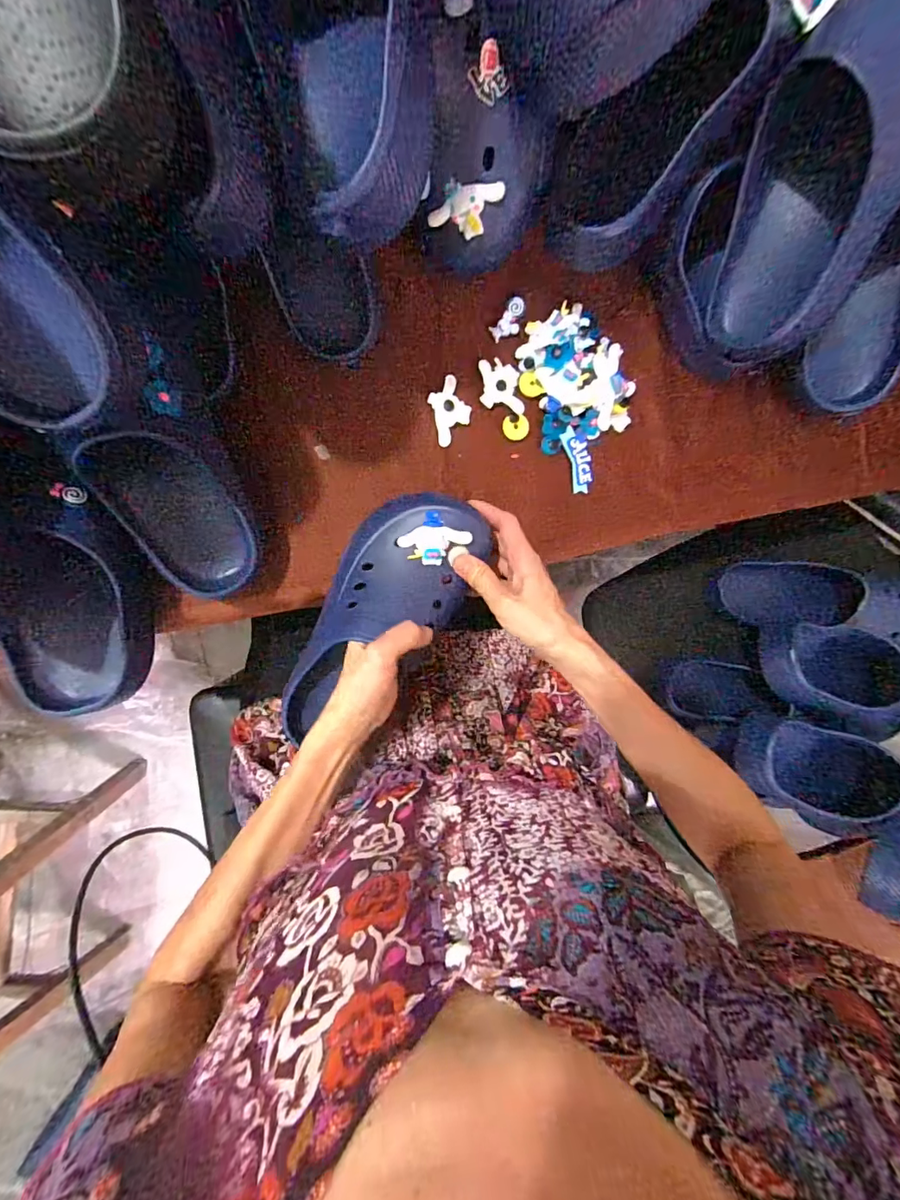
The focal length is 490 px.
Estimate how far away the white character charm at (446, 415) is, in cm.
45.4
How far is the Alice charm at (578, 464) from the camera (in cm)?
46.9
